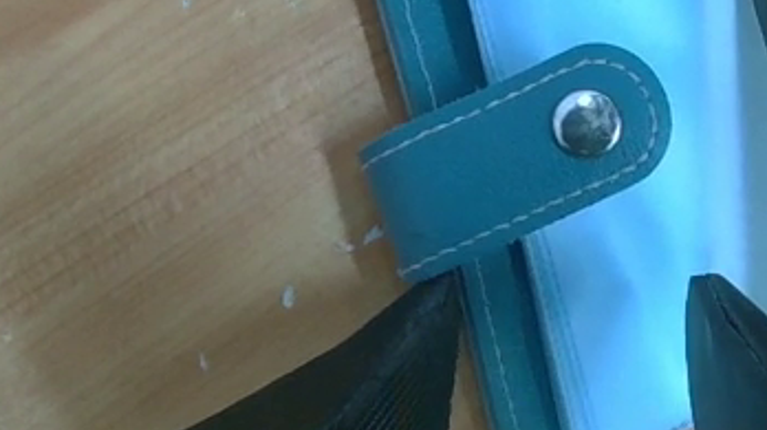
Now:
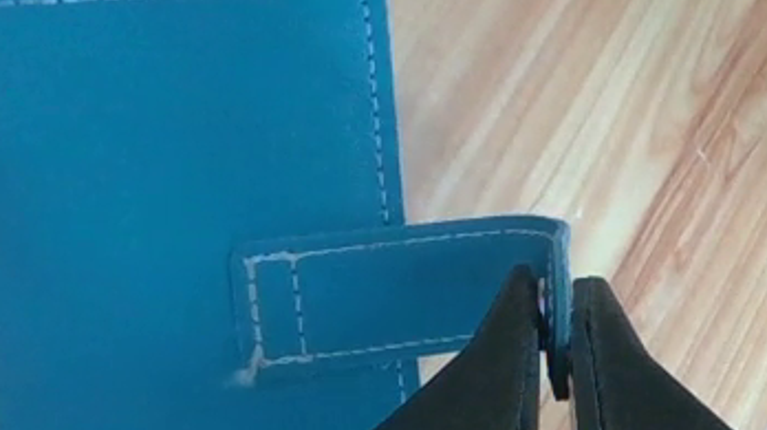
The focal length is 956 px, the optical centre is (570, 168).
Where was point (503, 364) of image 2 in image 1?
on the gripper
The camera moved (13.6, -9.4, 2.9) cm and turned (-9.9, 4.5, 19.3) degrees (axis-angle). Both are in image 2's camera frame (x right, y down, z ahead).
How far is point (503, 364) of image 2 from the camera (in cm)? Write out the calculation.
In image 1: it moves with the camera, so can't triangulate
Estimated depth ≈ 10.2 cm
